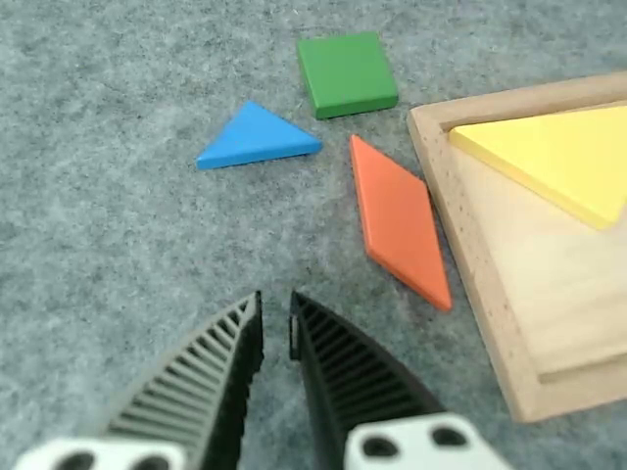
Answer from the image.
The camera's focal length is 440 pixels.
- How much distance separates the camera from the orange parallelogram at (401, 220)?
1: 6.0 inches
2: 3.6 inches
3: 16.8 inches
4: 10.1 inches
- 1
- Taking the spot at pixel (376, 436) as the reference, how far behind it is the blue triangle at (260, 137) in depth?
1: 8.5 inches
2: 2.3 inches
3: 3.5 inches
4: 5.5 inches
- 3
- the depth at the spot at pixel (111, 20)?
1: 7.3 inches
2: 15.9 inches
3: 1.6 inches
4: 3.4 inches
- 1
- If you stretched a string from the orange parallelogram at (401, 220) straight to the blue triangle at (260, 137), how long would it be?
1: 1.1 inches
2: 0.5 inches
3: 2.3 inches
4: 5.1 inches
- 3
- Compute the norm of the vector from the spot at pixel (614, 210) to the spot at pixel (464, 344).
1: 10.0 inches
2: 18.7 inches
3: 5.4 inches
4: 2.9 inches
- 4
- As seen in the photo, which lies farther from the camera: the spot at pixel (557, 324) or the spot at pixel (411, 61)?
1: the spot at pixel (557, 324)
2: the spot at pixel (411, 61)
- 2
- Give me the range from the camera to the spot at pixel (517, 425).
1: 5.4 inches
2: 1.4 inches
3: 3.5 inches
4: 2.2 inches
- 1
